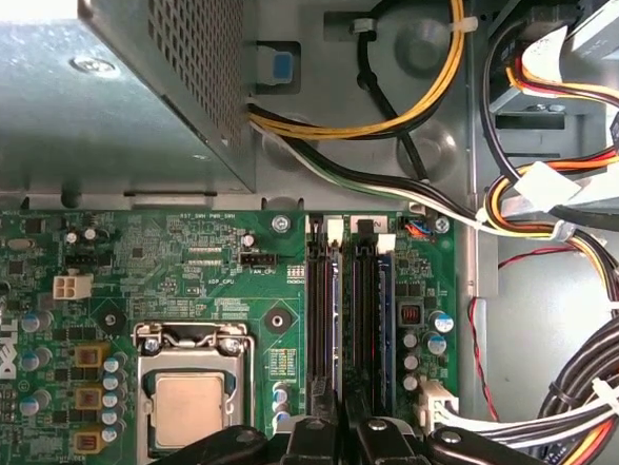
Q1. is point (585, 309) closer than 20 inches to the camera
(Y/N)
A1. Y.

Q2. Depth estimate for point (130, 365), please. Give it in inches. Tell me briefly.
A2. Point (130, 365) appears at a camera distance of 7.2 inches.

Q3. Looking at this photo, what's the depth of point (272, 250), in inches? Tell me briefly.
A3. In this image, the depth of point (272, 250) is roughly 7.4 inches.

